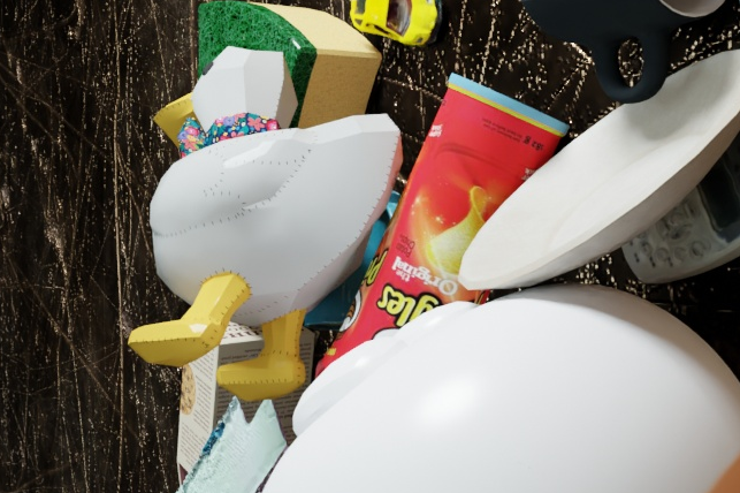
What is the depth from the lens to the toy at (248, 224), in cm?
72.8
